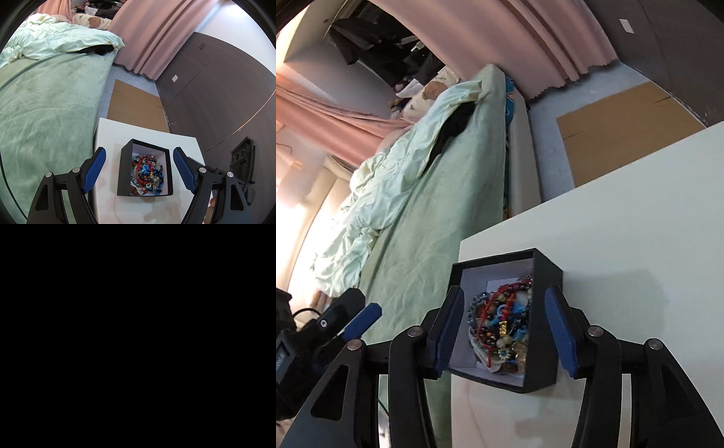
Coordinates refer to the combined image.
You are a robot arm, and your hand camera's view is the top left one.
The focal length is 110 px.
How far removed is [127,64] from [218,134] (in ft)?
4.731

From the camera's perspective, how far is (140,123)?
0.999 meters

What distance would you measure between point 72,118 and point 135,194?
22.5 centimetres

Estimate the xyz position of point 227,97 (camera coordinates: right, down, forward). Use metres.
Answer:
(0.702, -0.179, 0.607)

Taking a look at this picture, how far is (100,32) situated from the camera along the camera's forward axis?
0.495 m

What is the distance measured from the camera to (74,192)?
0.048 meters

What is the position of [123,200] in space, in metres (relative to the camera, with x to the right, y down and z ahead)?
(-0.032, 0.169, 0.173)

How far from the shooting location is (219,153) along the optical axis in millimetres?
576

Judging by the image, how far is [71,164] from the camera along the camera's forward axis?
0.546ft

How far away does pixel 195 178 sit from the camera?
2.48 inches

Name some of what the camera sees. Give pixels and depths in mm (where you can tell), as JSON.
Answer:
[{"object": "white table", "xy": [148, 137], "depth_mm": 320}, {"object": "dark wall", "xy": [215, 86], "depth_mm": 728}, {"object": "black box", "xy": [124, 165], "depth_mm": 198}, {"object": "green cover", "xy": [43, 103]}]

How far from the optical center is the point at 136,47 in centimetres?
121.2

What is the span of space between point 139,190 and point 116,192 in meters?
0.049

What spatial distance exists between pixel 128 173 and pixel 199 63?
4.158 ft

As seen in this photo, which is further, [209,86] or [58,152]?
[209,86]

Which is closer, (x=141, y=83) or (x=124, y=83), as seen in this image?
(x=124, y=83)

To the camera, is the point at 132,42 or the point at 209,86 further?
the point at 132,42

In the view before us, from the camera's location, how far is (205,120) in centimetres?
76.7
